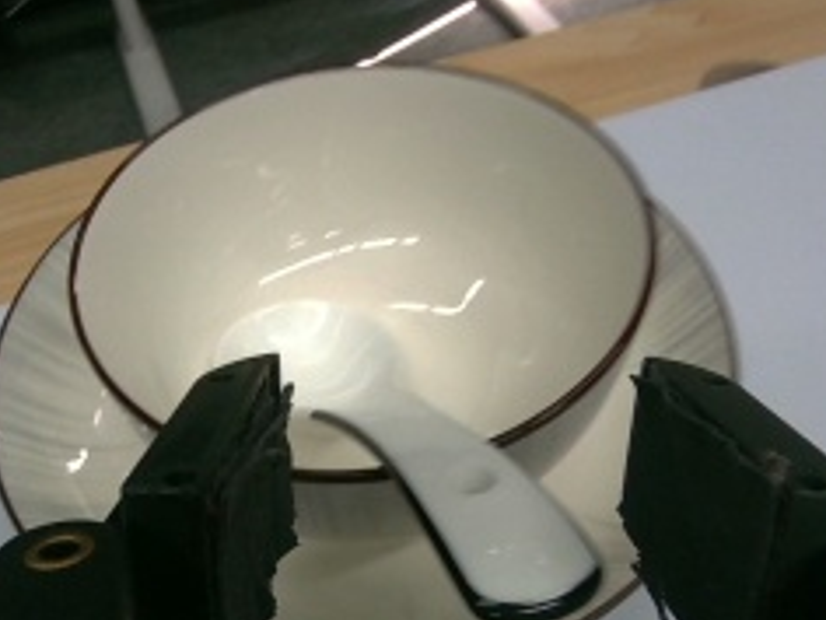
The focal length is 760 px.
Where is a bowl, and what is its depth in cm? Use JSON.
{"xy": [400, 194], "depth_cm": 19.2}
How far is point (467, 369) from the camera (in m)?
0.189
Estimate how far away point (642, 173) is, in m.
0.264
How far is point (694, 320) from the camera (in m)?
0.187
